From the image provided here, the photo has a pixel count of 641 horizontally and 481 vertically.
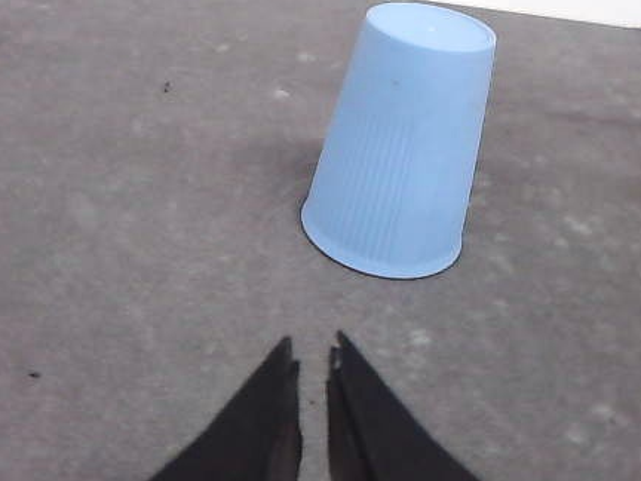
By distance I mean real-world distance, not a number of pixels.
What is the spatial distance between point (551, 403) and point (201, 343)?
141 mm

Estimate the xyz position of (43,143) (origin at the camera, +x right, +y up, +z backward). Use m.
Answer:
(-0.153, 0.054, -0.370)

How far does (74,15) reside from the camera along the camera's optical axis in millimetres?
522

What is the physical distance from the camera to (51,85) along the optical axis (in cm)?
42.3

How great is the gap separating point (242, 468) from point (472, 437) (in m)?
0.19

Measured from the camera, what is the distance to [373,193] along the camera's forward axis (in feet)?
0.99

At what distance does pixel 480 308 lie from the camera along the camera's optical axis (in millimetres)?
316

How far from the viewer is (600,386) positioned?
28.7 centimetres

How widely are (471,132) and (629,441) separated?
138 millimetres

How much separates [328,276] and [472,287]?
70mm

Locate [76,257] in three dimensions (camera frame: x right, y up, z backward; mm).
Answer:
(-108, -7, -300)

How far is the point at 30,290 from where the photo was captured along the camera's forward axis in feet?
0.92

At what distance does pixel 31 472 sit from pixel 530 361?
196 mm

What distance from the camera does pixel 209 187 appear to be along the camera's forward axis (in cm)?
35.9

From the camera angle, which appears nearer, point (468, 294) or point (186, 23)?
point (468, 294)

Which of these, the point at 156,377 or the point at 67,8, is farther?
the point at 67,8

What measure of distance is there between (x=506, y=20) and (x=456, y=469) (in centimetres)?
66.9

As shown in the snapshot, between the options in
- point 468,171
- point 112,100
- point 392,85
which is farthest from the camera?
point 112,100

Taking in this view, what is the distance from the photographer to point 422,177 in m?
0.30

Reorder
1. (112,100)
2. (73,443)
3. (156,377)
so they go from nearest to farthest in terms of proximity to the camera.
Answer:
(73,443), (156,377), (112,100)

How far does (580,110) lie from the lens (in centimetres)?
51.7

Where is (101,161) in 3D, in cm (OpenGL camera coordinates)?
(-11.9, 4.3, -36.5)

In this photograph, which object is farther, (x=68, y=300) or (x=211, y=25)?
(x=211, y=25)
